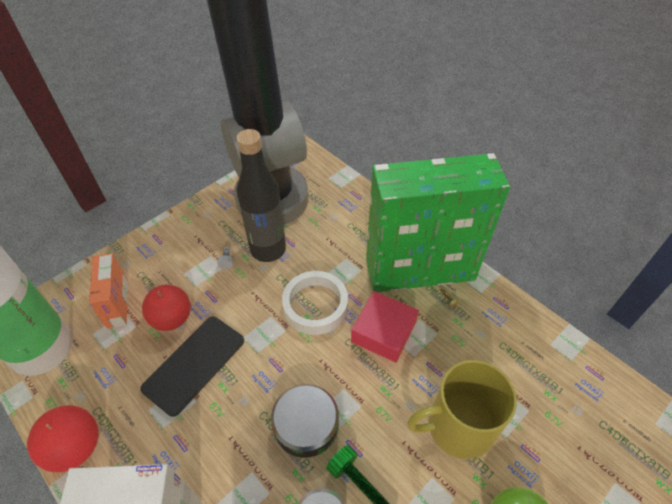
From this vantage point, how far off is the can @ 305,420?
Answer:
63.3 centimetres
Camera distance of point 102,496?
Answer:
47.0 centimetres
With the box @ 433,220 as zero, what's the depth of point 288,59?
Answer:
209.2 centimetres
